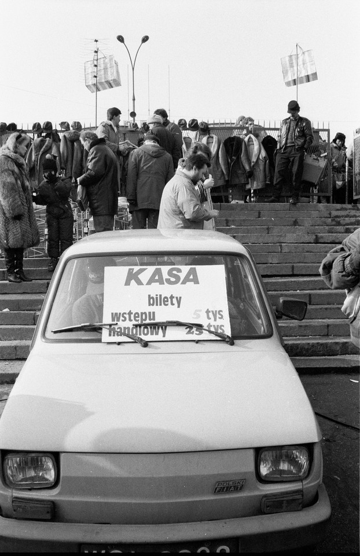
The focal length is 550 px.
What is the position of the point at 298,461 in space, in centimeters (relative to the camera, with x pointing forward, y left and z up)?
(242, -52, -81)

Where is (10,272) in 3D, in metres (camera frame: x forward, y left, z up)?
(7.60, 2.35, 0.08)

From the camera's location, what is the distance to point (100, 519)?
228 centimetres

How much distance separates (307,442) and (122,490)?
0.82 m

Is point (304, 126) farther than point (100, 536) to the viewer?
Yes

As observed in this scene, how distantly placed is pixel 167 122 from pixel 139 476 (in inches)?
362

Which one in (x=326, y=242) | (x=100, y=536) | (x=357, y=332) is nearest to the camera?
(x=100, y=536)

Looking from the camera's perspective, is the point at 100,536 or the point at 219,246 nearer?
the point at 100,536

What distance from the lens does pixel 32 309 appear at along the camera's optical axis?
280 inches

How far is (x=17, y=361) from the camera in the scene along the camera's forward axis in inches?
245

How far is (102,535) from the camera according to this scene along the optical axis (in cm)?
221

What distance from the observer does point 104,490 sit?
7.48 ft

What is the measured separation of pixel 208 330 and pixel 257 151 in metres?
9.52

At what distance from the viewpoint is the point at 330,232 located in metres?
9.87

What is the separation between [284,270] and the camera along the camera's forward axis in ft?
27.5

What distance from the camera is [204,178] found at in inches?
268

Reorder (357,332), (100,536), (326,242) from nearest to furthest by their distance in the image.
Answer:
(100,536) → (357,332) → (326,242)

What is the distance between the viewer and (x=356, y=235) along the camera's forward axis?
10.6ft

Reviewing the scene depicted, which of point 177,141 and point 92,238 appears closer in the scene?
point 92,238

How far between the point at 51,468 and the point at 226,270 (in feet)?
5.24

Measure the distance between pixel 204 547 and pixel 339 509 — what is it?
1.40m

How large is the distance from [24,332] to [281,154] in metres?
7.04

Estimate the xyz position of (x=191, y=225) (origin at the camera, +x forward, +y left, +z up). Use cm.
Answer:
(607, -13, 59)
